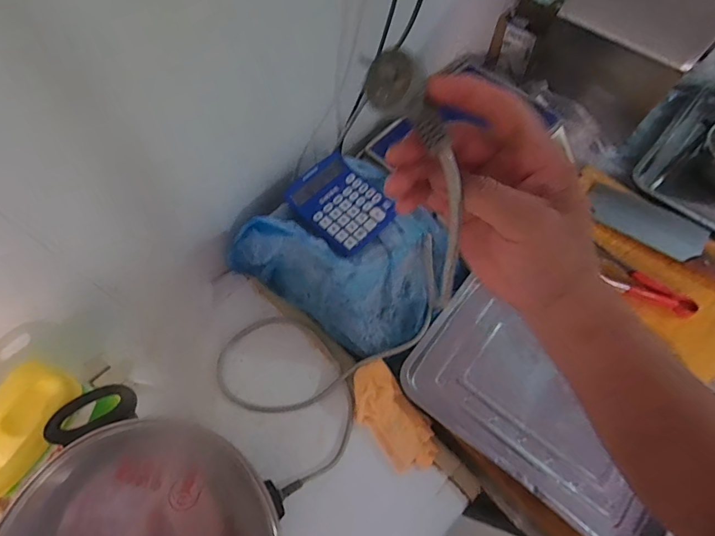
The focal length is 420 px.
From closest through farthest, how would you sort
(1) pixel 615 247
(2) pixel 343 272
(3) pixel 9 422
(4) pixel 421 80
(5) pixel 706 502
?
(4) pixel 421 80 < (5) pixel 706 502 < (3) pixel 9 422 < (2) pixel 343 272 < (1) pixel 615 247

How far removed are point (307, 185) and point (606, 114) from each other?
2.376 ft

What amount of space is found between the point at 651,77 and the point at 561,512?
2.597 ft

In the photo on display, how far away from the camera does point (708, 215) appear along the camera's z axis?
0.891 m

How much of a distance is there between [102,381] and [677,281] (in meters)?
0.982

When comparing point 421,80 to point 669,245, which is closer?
point 421,80

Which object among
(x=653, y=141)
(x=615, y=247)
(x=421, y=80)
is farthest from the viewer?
(x=653, y=141)

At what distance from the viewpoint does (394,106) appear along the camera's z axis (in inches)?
9.94

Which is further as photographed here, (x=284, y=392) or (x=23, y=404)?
(x=284, y=392)

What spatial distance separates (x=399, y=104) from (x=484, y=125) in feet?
0.186

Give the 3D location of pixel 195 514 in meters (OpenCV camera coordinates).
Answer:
(-0.191, 0.288, 0.468)

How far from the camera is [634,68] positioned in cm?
86.3

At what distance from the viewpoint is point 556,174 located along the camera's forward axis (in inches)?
10.18

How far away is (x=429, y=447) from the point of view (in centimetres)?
63.0

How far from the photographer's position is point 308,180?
65.8 cm

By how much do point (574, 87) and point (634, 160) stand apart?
0.678 ft

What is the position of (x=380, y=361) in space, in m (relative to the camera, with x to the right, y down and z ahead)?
(0.031, 0.145, 0.647)

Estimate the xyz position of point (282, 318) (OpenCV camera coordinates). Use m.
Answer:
(-0.134, 0.088, 0.713)

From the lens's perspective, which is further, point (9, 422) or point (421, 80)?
point (9, 422)

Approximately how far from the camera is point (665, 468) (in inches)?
13.03

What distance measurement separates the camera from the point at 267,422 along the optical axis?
0.634 meters

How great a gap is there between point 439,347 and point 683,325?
1.390ft

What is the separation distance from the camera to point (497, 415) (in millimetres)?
665
